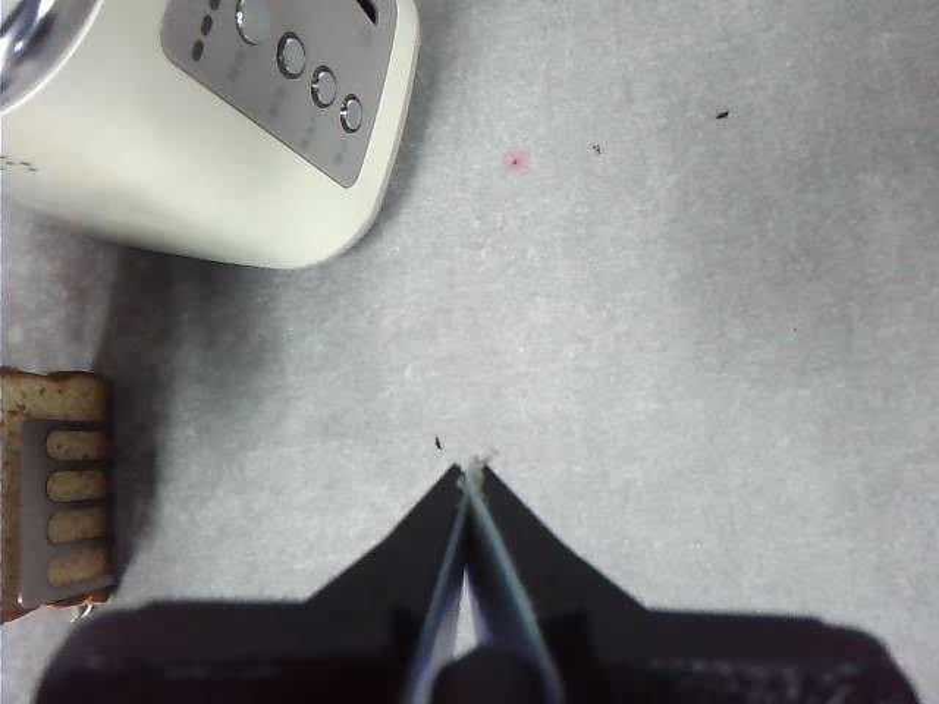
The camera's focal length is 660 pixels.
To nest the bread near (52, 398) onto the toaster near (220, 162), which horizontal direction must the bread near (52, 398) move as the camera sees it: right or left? Right.
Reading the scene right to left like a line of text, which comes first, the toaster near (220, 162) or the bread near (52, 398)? The toaster.
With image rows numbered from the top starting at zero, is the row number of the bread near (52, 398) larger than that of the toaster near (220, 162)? Yes.
